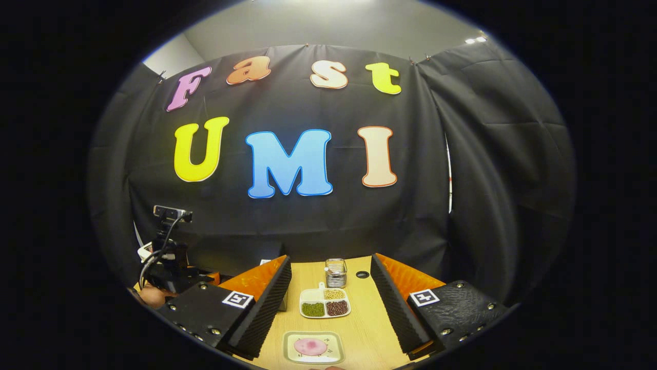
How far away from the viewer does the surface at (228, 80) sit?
Roughly 49.4 cm
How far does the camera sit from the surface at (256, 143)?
Roughly 56.8 cm
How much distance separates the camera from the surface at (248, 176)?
Roughly 58.3 cm
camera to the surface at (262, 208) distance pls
Roughly 60.9 cm
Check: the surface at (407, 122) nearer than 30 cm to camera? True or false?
False
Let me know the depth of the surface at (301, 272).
Roughly 59.1 cm
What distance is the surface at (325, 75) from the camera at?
Roughly 58.2 cm
